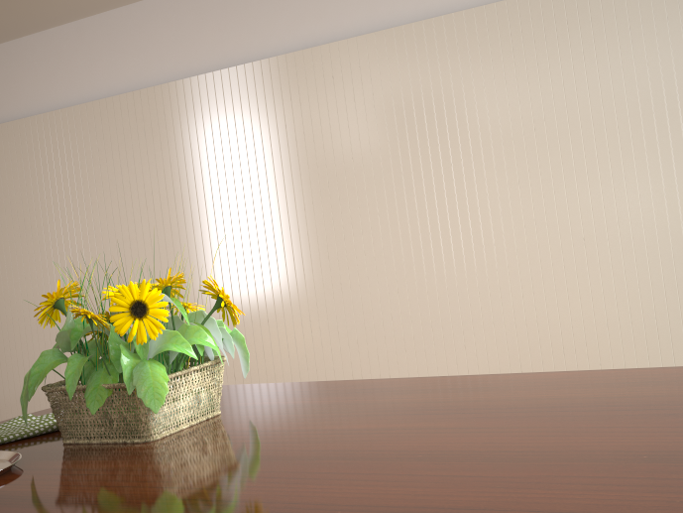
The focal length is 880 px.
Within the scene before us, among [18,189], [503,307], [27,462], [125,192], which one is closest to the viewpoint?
[27,462]

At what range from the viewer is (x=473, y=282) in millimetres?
3973

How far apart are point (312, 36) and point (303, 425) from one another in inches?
135

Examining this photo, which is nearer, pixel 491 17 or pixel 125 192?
pixel 491 17

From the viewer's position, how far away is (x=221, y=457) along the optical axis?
3.51 ft

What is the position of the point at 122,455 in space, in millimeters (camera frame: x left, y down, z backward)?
(281, 256, -1158)

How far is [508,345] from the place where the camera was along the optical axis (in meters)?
3.92

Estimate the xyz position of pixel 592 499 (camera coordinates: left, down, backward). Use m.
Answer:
(-0.21, 0.20, -0.74)

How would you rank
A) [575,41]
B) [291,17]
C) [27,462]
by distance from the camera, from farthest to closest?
1. [291,17]
2. [575,41]
3. [27,462]

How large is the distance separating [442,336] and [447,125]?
3.20ft

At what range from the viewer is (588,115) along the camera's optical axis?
3.65m

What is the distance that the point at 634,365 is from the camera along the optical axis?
12.0 ft

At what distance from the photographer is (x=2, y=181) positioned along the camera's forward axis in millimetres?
5442

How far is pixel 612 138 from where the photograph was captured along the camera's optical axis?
3.61 meters

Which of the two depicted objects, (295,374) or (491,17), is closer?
(491,17)

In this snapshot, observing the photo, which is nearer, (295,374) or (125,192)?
(295,374)

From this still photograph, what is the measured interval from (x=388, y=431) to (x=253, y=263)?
3.52m

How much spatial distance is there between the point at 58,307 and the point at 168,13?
3797mm

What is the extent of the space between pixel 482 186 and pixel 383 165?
0.51 m

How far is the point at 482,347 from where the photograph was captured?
13.1ft

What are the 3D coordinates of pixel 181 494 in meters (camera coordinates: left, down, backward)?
(0.16, 0.25, -0.93)

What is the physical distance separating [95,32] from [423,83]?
215 centimetres

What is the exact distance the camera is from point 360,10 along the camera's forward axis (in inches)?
166
